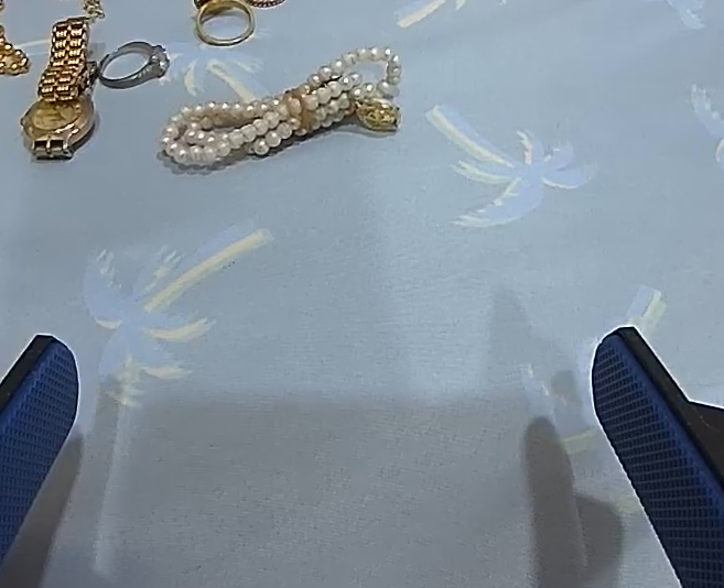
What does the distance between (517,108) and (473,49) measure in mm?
31

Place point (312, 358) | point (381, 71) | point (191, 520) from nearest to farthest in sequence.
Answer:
point (191, 520), point (312, 358), point (381, 71)

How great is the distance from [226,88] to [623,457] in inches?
6.11

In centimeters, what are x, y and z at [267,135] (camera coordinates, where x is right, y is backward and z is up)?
(-2.6, -17.9, 4.2)

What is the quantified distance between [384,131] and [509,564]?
0.121m

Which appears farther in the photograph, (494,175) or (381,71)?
(381,71)

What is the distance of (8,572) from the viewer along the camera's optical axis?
0.392 ft

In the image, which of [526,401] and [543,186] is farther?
[543,186]

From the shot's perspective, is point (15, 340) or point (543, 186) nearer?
point (15, 340)

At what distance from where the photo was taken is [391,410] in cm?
14.4

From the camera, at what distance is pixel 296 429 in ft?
0.462

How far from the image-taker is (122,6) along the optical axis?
0.224 m

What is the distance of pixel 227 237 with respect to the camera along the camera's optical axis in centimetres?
16.8

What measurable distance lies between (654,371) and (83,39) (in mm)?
185

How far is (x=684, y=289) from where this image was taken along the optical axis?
0.525ft

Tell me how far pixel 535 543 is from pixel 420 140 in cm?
11.3

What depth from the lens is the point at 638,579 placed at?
122mm

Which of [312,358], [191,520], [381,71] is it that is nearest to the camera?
[191,520]

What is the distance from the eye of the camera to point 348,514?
0.431ft

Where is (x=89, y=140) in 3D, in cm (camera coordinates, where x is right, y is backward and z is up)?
(-8.0, -18.6, 4.3)

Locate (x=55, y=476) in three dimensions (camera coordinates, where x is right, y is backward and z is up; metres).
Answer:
(-0.064, -0.132, -0.041)

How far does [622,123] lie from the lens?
0.634 feet
